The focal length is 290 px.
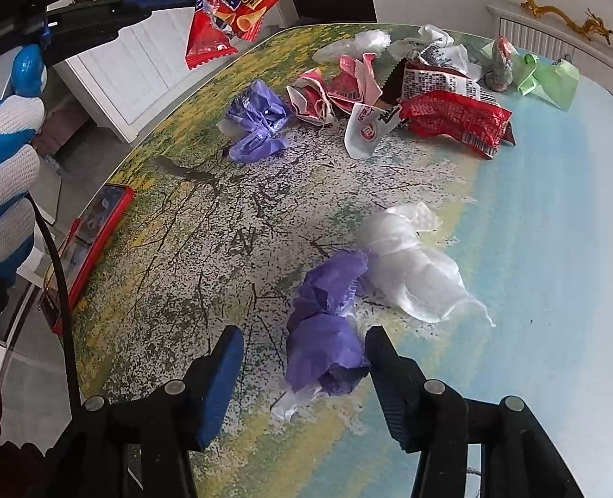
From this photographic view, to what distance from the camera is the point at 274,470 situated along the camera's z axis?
4.09 inches

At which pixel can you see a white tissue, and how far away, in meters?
(415, 262), 0.123 meters

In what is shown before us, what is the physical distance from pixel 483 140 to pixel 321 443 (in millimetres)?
198

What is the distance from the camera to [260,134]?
19.5 cm

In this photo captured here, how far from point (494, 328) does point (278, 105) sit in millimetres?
212

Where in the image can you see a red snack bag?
[452,119]

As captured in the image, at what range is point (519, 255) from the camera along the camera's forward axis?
0.409ft

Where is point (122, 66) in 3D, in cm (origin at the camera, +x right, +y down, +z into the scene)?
(-108.5, -110.4, 116.4)

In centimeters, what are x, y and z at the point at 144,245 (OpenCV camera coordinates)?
(-13.3, -0.4, 20.7)

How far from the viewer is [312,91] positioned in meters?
0.214

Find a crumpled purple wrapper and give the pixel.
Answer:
[325, 323]

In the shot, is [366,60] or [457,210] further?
[366,60]

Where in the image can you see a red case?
[91, 235]

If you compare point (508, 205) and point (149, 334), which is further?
point (149, 334)

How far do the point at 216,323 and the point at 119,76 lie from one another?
183.6 cm

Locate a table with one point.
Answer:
[587,290]

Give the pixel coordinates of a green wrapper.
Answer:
(550,77)

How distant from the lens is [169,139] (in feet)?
0.971

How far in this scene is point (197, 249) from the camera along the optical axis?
0.613 feet

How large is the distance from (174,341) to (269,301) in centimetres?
6.6

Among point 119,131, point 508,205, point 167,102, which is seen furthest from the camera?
point 167,102

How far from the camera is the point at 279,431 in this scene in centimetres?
11.4

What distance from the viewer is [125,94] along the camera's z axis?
1.293m
